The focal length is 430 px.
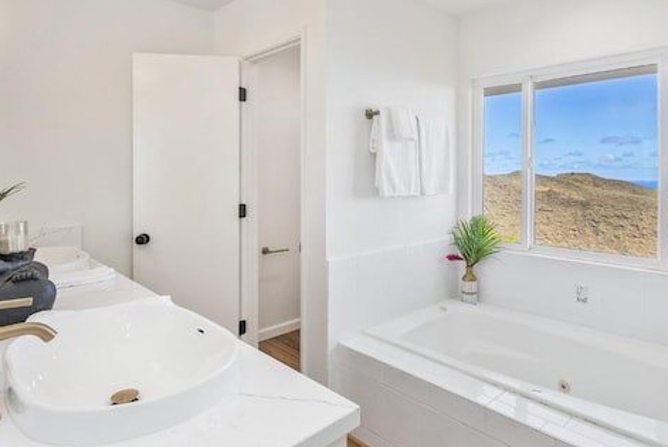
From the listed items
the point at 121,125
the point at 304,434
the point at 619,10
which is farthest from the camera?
the point at 121,125

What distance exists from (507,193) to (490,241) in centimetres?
36

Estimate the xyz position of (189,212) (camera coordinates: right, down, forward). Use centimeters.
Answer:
(-89, -7, 275)

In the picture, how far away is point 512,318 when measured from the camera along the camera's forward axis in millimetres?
2570

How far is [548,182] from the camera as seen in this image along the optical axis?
8.72 feet

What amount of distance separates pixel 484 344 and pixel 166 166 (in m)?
2.26

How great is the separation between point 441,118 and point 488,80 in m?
0.45

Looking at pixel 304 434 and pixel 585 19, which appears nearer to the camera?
pixel 304 434

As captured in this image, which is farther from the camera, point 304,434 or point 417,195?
point 417,195

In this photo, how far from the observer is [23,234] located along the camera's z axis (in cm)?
144

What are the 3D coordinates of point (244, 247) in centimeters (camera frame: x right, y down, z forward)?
(-59, 16, 291)

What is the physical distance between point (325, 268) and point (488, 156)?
4.95ft

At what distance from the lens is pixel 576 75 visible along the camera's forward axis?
248cm

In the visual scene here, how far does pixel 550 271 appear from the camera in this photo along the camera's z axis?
100 inches

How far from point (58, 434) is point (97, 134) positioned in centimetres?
226

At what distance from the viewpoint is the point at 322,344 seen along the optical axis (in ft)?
7.63

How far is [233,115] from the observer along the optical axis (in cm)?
282

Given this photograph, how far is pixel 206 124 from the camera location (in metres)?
2.77

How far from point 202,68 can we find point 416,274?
1875 millimetres

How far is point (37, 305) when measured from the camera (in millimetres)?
1266

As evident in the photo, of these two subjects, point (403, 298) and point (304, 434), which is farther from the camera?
point (403, 298)

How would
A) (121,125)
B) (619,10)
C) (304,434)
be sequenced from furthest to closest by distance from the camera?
(121,125), (619,10), (304,434)

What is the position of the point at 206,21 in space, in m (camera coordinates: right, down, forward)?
(-0.86, -1.38, 3.04)
